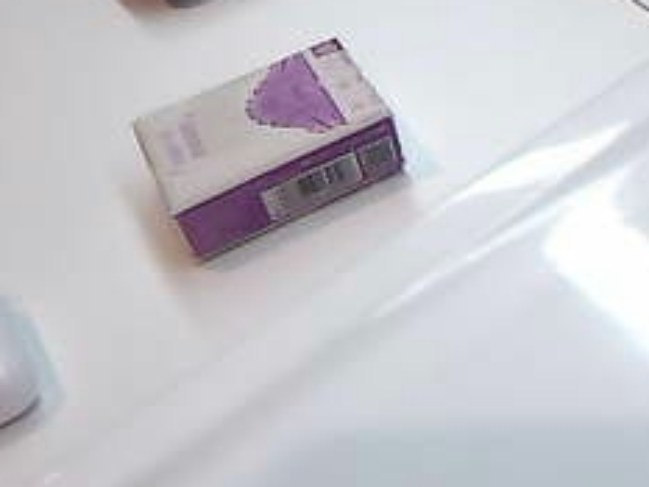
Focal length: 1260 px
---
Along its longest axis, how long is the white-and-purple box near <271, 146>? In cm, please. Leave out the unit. 7.5
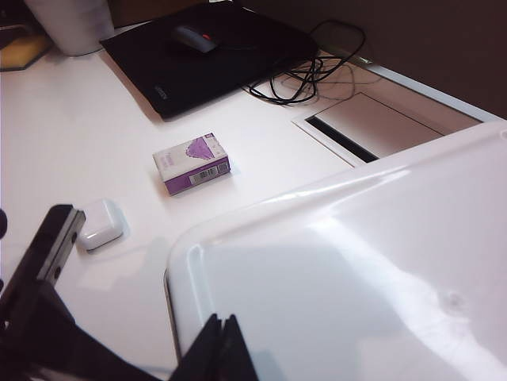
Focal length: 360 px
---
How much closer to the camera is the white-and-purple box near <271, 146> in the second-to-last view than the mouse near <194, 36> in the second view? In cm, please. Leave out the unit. 20.9
